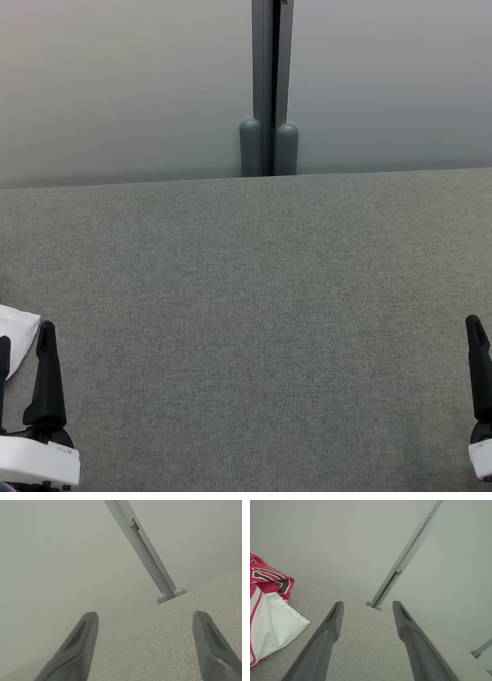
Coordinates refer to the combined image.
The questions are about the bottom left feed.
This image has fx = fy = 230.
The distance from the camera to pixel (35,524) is seventy-five centimetres.
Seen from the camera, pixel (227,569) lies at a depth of sixty-seven centimetres.
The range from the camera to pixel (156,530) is sixty-seven centimetres.
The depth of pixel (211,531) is sixty-three centimetres.
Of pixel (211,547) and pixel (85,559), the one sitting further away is pixel (85,559).
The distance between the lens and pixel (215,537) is sixty-four centimetres.
